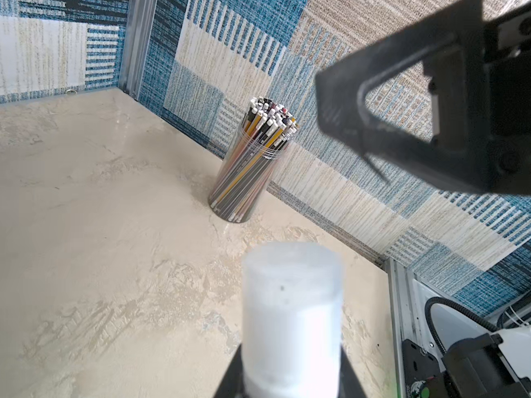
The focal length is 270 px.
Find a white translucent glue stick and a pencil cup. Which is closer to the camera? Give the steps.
White translucent glue stick: pixel (291, 328), depth ≈ 6.0 cm
Pencil cup: pixel (256, 151), depth ≈ 40.6 cm
Comparison: 6.0 < 40.6
Answer: white translucent glue stick
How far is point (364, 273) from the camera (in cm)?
56.8
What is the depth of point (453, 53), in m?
0.097
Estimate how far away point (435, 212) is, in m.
0.590
